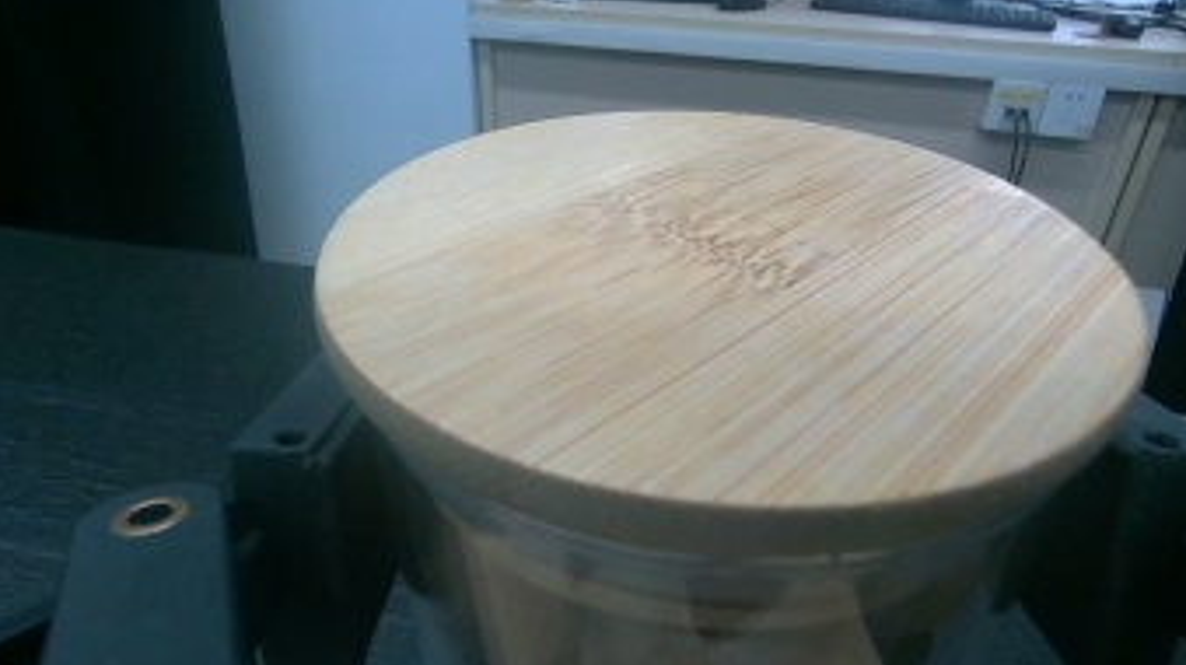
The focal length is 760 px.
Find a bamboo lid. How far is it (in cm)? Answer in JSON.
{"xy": [725, 334], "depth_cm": 6.4}
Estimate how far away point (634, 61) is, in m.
1.409
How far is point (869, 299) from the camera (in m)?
0.068
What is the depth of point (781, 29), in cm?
133.0
